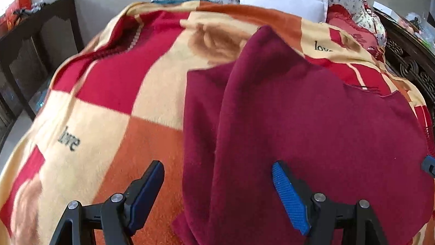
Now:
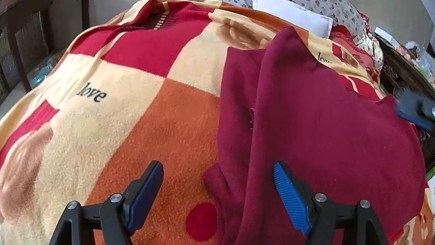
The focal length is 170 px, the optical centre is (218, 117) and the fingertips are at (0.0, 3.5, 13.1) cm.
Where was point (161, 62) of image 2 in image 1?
[127, 96]
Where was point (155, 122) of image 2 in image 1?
[123, 168]
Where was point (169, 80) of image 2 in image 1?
[134, 117]
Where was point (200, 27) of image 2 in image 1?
[170, 41]
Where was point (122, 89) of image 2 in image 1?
[93, 133]
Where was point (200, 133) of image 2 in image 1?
[168, 177]
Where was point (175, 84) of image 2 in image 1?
[139, 122]
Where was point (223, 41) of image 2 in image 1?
[195, 54]
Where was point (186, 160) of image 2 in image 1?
[156, 207]
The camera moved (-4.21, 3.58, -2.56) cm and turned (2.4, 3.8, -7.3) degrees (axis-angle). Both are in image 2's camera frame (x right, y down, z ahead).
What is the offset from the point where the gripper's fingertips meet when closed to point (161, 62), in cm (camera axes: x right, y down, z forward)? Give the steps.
Same point in image 1: (127, 96)
Lens distortion: too large to triangulate
Depth: about 18.7 cm
Right of the camera: about -6.8 cm
Down from the camera: about -6.4 cm
From the fingertips = (right, down, depth) - fingertips = (-6.8, -6.4, 18.7) - (0.0, 3.5, 13.1) = (-6.8, -9.9, 5.6) cm
Would the fingertips close on that exact spot? no
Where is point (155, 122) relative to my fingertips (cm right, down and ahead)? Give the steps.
Same point in image 1: (123, 168)
Lens distortion: too large to triangulate
Depth: about 15.0 cm
Right of the camera: about -5.9 cm
Down from the camera: about 0.5 cm
From the fingertips = (right, down, depth) - fingertips = (-5.9, 0.5, 15.0) - (0.0, 3.5, 13.1) = (-5.9, -3.0, 1.9) cm
Would the fingertips close on that exact spot? no
